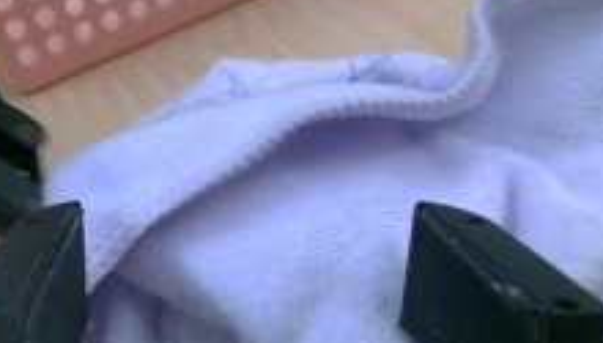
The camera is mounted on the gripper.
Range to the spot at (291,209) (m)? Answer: 0.128 m.
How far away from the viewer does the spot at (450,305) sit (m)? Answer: 0.091 m.
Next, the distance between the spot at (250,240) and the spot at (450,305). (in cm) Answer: 4.3 cm.
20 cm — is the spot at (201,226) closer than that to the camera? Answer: Yes.
